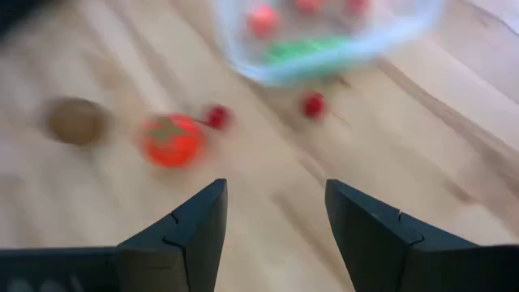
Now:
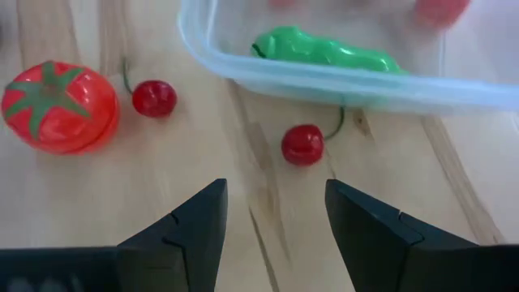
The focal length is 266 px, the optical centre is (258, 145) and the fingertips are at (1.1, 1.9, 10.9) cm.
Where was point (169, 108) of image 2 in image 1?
[229, 118]
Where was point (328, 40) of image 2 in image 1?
[305, 40]
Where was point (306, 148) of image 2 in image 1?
[319, 107]
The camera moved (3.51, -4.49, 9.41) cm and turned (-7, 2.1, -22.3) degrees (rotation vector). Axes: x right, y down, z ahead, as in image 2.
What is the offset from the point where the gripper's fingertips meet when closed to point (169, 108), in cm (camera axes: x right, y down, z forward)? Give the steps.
In image 1: (229, 118)
Lens distortion: small
Without the rotation = (229, 118) rotated by (7, -2.1, 22.3) degrees = (238, 74)
Shift in x = 238 − 169 = 69 px
Pixels from centre = 238 − 258 = -20 px
Depth = (focal length × move right − pixels from centre × move ahead) / shift = (266 × 3.51 − (-20) × 9.41) / 69 = (933.66 − (-188.2)) / 69 = 1121.86 / 69 = 16.3 cm
Right of the camera = (x − centre x) × depth / focal length = (169 − 258) × 16.3 / 266 = -5.5 cm
Down from the camera = (y − centre y) × depth / focal length = (108 − 145) × 16.3 / 266 = -2.3 cm
From the fingertips = (right, down, depth) − fingertips = (-5.5, -2.3, 16.3) − (1.1, 1.9, 10.9) = (-6.6, -4.2, 5.4) cm
Between the fingers? no
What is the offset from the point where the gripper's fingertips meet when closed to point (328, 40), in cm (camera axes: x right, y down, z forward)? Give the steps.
In image 1: (305, 40)
Lens distortion: small, but there's too little parallax to triangulate reliably
Depth by eye ≈ 14.9 cm
Right of the camera = (x − centre x) × depth / focal length = (328 − 258) × 14.9 / 266 = 3.9 cm
Down from the camera = (y − centre y) × depth / focal length = (40 − 145) × 14.9 / 266 = -5.9 cm
From the fingertips = (right, down, depth) − fingertips = (3.9, -5.9, 14.9) − (1.1, 1.9, 10.9) = (2.8, -7.8, 4.0) cm
Between the fingers? no
